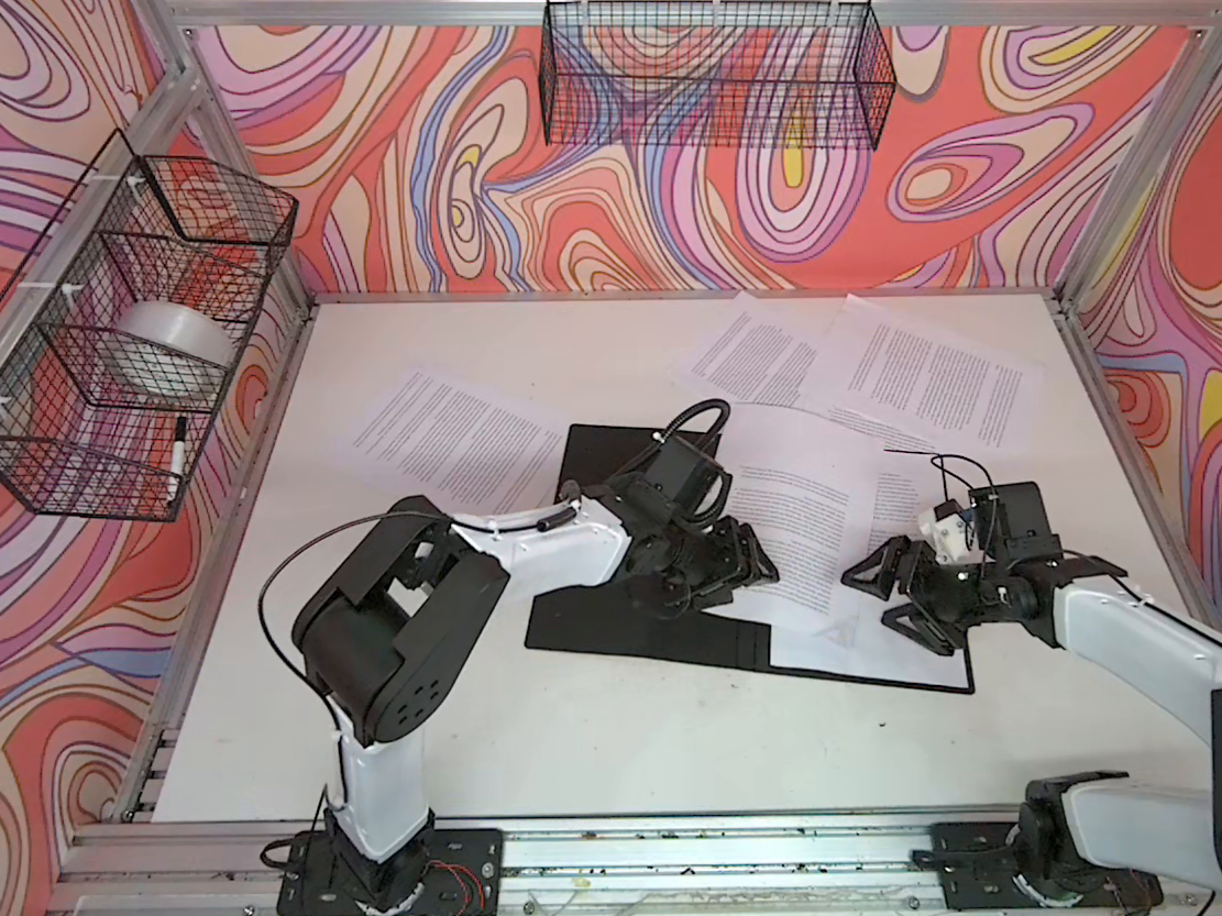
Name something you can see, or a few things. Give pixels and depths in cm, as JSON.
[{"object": "white tape roll", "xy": [162, 353], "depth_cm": 71.3}]
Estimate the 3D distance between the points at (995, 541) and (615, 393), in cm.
54.0
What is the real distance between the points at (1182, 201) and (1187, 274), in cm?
10.2
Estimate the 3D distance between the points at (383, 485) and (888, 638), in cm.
63.2
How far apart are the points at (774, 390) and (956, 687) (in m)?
0.438
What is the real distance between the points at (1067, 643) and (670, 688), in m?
0.405
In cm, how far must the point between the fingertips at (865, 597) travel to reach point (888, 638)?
5.0
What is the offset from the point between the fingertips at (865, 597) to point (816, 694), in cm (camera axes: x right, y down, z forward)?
-5.9, 9.7, -2.6
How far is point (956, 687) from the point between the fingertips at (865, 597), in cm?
12.7
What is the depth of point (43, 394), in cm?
70.0
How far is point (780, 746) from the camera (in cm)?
82.7
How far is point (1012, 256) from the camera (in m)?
1.247
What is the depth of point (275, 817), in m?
0.781
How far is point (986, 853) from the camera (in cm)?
75.6
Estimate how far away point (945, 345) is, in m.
1.179
